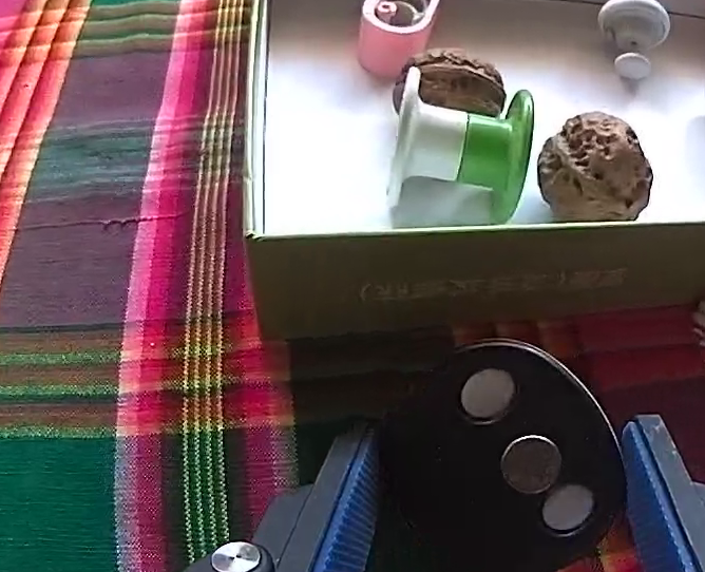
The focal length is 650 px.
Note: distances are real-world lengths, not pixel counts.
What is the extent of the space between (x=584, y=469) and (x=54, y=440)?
4.29 inches

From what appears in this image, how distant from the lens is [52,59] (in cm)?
20.0

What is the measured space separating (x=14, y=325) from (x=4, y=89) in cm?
9.5

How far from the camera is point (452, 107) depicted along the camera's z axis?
0.161 metres

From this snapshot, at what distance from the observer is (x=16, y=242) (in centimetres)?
15.7

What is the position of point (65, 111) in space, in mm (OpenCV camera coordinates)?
(-92, -52, 186)

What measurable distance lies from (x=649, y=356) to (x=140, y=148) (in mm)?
147

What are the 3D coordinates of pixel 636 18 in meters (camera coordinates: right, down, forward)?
(0.095, -0.094, 0.197)

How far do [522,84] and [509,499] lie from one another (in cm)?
13.8

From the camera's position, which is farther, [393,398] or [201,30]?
[201,30]

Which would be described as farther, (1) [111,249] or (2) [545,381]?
(1) [111,249]

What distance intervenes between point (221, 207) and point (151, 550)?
3.39 inches

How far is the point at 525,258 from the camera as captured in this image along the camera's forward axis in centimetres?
12.4

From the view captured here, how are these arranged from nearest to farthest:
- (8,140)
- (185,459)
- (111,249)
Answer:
1. (185,459)
2. (111,249)
3. (8,140)

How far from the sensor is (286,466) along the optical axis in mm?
129

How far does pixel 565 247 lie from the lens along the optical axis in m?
0.122

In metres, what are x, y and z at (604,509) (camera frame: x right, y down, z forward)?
(0.044, 0.041, 0.107)

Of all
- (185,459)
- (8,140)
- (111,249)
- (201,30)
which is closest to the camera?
(185,459)

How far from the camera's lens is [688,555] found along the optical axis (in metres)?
0.072

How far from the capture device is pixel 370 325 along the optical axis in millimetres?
140

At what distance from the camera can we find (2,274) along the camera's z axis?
0.152 m

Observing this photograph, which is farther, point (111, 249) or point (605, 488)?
point (111, 249)

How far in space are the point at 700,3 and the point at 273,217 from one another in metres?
0.203
